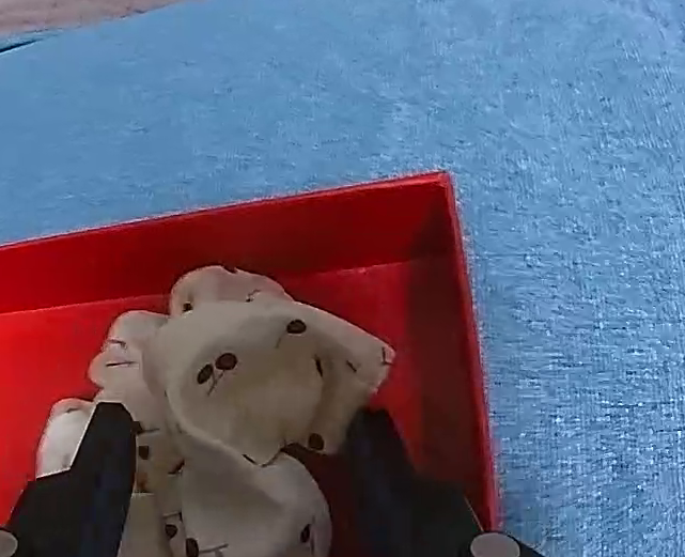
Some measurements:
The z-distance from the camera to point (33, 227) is 20.9 centimetres.
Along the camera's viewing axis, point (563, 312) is 16.0 centimetres out.
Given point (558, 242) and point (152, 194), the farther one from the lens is point (152, 194).
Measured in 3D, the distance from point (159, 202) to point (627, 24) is 17.2 centimetres.
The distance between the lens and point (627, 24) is 20.2 centimetres.
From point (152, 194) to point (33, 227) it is 4.6 centimetres.
